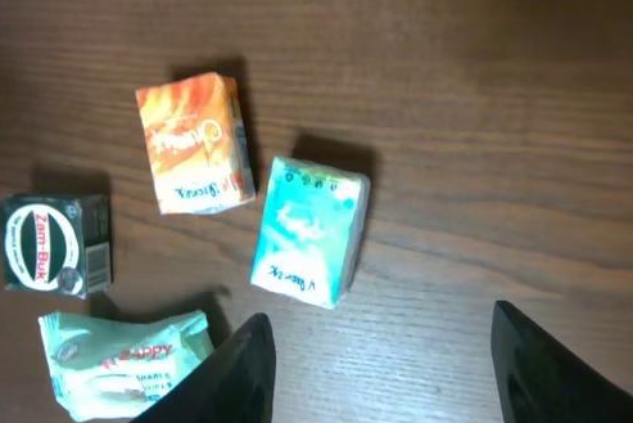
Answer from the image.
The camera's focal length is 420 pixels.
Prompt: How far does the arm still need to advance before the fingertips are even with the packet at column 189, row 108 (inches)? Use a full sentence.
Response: Only counting the approach direction, the packet at column 189, row 108 is forward of the fingertip plane by 6.1 inches.

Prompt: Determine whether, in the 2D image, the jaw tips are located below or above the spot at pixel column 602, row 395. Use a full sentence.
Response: In the 2D image, the jaw tips are above the spot at pixel column 602, row 395.

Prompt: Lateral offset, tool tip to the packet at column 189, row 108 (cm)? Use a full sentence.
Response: The side offset from the fingertips to the packet at column 189, row 108 works out to 10.2 centimeters left.

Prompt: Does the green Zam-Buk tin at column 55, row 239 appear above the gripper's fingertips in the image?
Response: Yes.

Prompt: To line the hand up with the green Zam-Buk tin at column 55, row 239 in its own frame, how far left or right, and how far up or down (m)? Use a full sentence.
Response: The alignment correction needed for the green Zam-Buk tin at column 55, row 239 in gripper coordinates is 0.201 meters left and 0.064 meters down.

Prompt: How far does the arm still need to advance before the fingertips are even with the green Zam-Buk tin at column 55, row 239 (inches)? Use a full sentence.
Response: The forward distance from the fingertips along the approach axis to the green Zam-Buk tin at column 55, row 239 is 6.0 inches.

